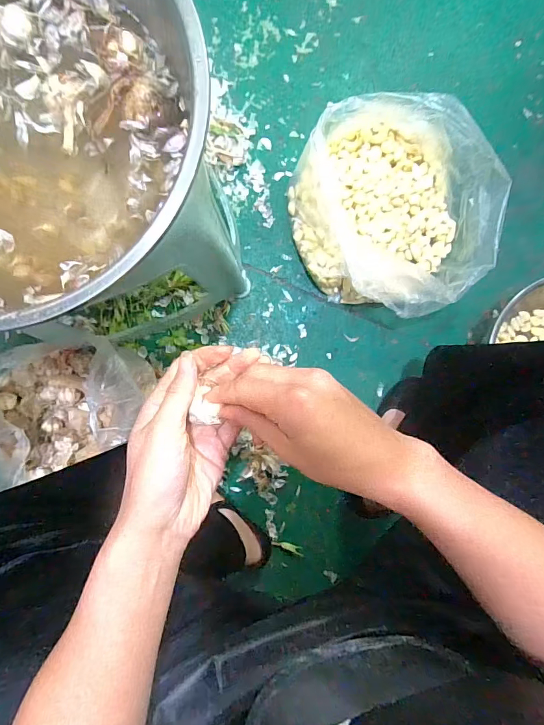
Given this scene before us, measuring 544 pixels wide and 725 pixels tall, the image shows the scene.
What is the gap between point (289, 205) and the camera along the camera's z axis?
64.3 centimetres

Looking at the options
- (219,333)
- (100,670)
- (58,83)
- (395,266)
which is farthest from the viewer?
(219,333)

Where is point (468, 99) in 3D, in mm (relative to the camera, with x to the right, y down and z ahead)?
(314, -422, 644)

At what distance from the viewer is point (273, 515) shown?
65.8 centimetres

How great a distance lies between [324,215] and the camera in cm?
61.5

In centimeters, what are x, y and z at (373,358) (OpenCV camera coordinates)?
(16.9, -0.7, 66.7)

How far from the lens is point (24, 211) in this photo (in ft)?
1.027

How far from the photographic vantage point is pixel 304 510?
66.2 cm

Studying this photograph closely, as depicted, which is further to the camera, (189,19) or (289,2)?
(289,2)

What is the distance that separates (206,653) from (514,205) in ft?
2.414

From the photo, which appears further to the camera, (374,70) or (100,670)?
(374,70)

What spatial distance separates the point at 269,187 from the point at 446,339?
386 millimetres

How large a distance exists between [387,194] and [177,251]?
387 millimetres

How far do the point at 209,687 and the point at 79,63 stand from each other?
486mm

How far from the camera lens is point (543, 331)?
65.4 centimetres

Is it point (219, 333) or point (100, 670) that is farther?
point (219, 333)

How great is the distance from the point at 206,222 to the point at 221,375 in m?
0.188

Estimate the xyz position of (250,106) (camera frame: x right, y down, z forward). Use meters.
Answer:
(-0.034, -0.411, 0.644)

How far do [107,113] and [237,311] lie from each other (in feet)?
1.219

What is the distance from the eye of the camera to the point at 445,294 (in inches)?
22.10

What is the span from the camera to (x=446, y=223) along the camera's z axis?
0.642 meters

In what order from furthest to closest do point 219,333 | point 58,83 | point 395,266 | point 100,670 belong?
point 219,333 > point 395,266 > point 58,83 > point 100,670

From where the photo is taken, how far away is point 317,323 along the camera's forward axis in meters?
0.663
